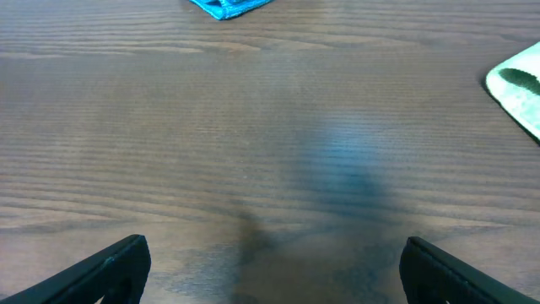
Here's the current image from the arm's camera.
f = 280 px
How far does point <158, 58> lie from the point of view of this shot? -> around 28.4 cm
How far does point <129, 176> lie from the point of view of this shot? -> around 21.5 cm
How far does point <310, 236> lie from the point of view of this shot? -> around 18.3 cm
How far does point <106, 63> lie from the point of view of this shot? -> around 28.6 cm
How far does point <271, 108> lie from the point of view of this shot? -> around 24.0 cm
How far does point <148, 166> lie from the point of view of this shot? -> around 21.8 cm
